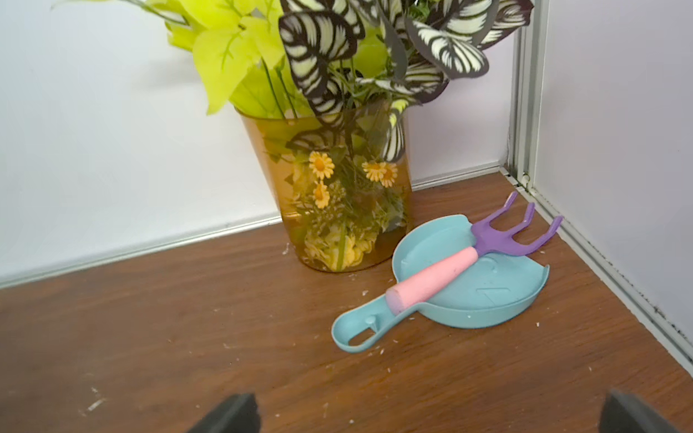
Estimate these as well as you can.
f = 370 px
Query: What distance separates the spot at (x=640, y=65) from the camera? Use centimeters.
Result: Somewhere near 30.1 centimeters.
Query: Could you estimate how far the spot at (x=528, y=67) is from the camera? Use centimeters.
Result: Its depth is about 46.2 centimeters.
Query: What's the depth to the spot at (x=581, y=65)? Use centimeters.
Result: Looks like 38.0 centimeters.
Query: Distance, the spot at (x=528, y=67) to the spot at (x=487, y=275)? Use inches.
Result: I'd say 11.2 inches.
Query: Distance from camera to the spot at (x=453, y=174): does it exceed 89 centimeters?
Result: no
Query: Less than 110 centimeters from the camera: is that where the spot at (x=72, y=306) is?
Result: yes
